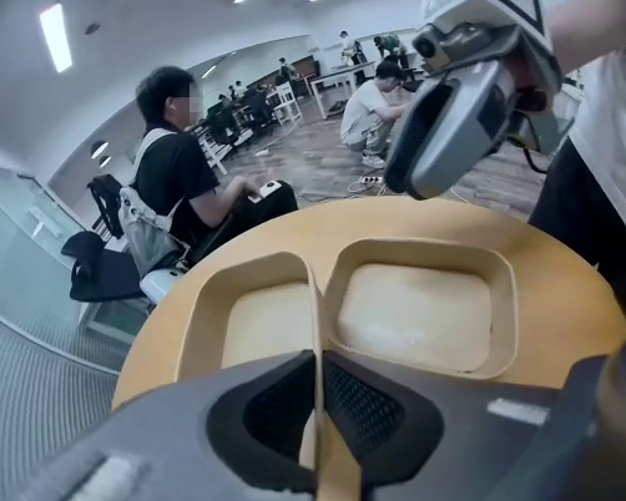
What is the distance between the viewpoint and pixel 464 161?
0.087 m

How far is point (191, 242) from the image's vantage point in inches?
26.61

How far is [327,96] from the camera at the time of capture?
389.8 centimetres

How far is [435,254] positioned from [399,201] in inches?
5.64

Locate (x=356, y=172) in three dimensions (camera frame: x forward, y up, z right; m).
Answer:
(1.751, 0.765, 0.417)

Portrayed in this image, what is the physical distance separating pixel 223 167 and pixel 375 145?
305.8 centimetres

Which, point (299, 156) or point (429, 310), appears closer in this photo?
point (429, 310)

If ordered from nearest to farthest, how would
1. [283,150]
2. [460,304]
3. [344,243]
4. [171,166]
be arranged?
[460,304] → [344,243] → [171,166] → [283,150]

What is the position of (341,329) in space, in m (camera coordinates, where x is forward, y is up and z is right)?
(0.178, -0.080, 0.028)

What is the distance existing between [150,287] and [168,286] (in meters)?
0.071

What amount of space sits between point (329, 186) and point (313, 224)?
5.107 ft

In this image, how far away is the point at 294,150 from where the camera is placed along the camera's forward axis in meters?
2.656

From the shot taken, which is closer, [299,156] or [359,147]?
[359,147]

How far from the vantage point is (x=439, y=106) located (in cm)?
11.0

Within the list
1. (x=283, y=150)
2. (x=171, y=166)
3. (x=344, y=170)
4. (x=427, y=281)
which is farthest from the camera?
(x=283, y=150)

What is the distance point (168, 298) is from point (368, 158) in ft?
5.887

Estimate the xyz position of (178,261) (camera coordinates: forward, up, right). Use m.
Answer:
(0.694, -0.040, -0.562)

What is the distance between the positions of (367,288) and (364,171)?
177.7cm

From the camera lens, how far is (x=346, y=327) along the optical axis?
179 millimetres

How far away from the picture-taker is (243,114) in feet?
11.246

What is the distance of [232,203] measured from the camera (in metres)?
0.732

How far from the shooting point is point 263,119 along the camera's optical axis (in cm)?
368.8

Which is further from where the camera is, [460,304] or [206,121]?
[206,121]
